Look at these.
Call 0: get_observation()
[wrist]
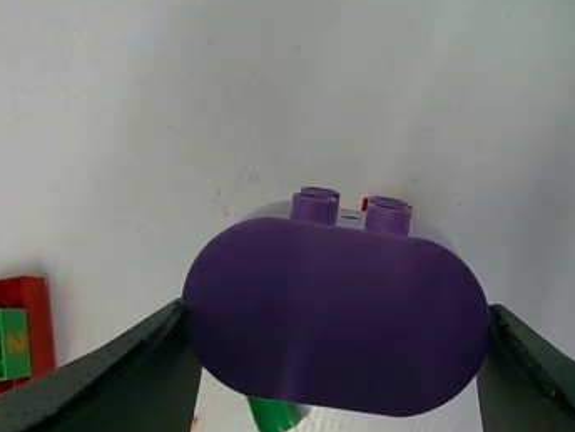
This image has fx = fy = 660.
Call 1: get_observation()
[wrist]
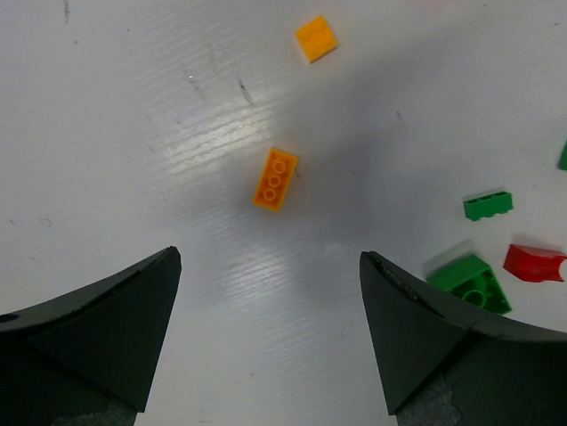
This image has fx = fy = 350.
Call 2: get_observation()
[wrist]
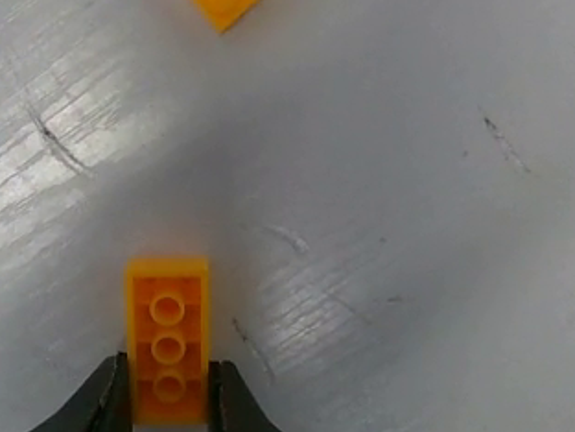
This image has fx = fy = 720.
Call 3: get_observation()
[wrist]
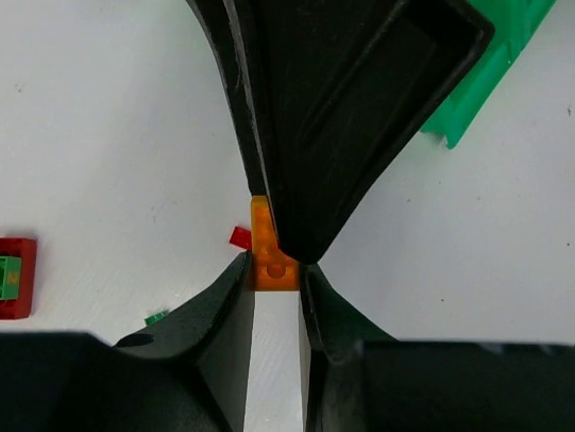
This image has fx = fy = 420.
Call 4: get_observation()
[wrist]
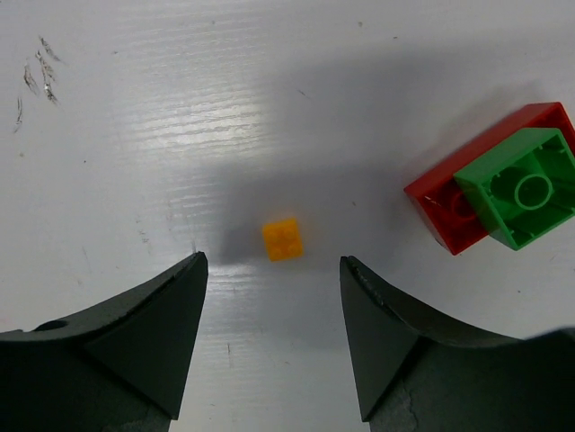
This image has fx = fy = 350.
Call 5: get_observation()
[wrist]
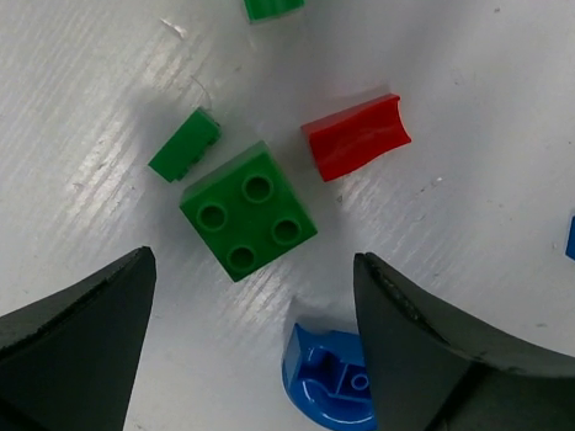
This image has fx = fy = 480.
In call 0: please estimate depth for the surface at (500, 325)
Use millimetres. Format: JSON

{"estimate_mm": 124}

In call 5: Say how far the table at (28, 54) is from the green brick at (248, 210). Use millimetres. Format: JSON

{"estimate_mm": 83}

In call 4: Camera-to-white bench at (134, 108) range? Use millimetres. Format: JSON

{"estimate_mm": 155}

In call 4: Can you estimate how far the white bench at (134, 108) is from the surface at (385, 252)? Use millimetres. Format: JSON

{"estimate_mm": 134}

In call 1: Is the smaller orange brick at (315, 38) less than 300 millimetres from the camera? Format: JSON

{"estimate": true}

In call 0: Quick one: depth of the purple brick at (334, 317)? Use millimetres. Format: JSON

{"estimate_mm": 131}

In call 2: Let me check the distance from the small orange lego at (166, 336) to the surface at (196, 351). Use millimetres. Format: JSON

{"estimate_mm": 6}

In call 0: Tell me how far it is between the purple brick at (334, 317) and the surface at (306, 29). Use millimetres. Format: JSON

{"estimate_mm": 242}

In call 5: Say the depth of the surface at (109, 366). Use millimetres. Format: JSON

{"estimate_mm": 110}

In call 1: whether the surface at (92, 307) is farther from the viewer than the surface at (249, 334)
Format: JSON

{"estimate": false}

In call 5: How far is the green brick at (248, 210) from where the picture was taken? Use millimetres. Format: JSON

{"estimate_mm": 144}

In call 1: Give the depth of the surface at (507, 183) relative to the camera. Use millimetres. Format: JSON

{"estimate_mm": 197}

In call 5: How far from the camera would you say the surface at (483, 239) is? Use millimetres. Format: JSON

{"estimate_mm": 179}

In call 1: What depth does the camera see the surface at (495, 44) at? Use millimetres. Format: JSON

{"estimate_mm": 180}

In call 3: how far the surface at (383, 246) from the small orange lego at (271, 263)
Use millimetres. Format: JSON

{"estimate_mm": 255}

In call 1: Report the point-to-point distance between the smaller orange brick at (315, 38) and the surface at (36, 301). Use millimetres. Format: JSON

{"estimate_mm": 232}

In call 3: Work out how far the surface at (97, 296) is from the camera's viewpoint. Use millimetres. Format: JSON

{"estimate_mm": 348}

